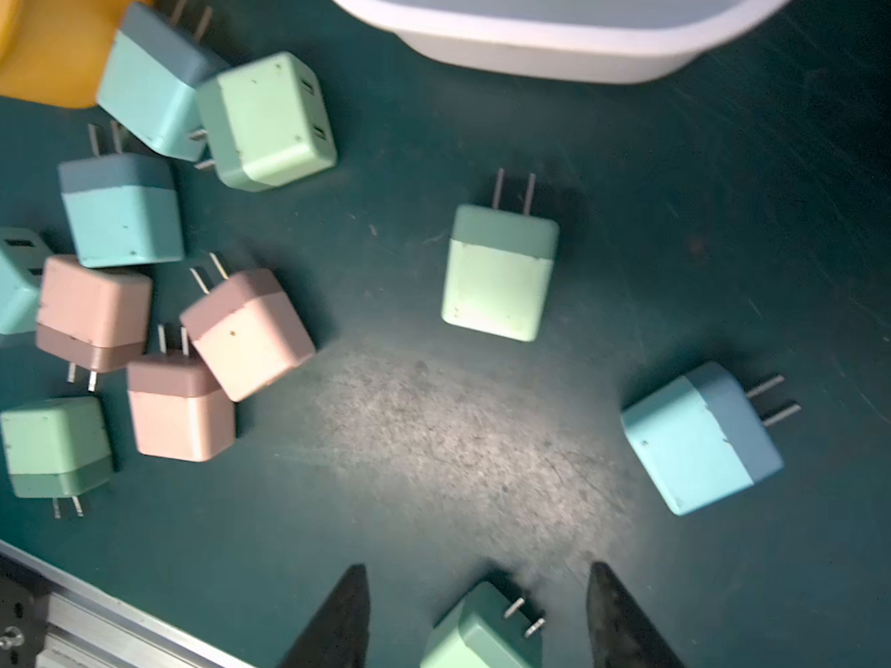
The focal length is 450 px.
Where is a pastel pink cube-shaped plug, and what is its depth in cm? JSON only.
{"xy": [245, 326], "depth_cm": 20.1}
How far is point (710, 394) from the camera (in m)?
0.170
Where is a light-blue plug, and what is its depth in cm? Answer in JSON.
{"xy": [156, 64], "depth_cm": 18.8}
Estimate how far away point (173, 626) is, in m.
0.268
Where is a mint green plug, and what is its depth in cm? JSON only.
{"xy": [483, 655], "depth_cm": 20.3}
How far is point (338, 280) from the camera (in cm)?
21.6
